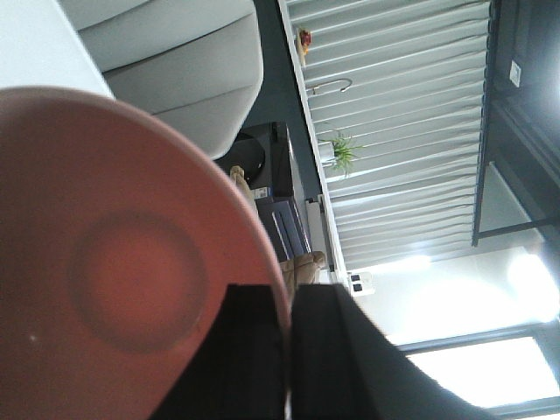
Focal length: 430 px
<question>How long would a straight line from pixel (x=256, y=310) to pixel (x=312, y=243) be?
(a) 137 centimeters (b) 209 centimeters</question>
<answer>b</answer>
<question>Tell which is farther away: pixel (x=252, y=316) or pixel (x=52, y=102).
(a) pixel (x=252, y=316) (b) pixel (x=52, y=102)</question>
<answer>b</answer>
<question>How much distance separates the camera from pixel (x=312, y=243)?
(a) 217 centimeters (b) 136 centimeters</question>
<answer>a</answer>
<question>Does pixel (x=256, y=310) appear closer to the camera than pixel (x=252, y=40) in this picture?
(a) Yes (b) No</question>
<answer>a</answer>
<question>How far back from the lens is pixel (x=233, y=351)?
(a) 6 centimeters (b) 9 centimeters</question>
<answer>b</answer>
<question>Straight-line distance, pixel (x=233, y=351) to pixel (x=252, y=40)?
(a) 318 centimeters (b) 103 centimeters (c) 181 centimeters (d) 59 centimeters</question>
<answer>b</answer>
